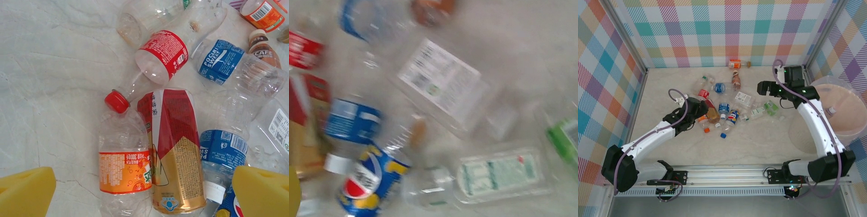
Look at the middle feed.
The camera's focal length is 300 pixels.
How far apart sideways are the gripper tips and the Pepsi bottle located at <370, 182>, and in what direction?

Left: 0.081 m

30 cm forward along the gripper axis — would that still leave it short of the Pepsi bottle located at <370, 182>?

Nope

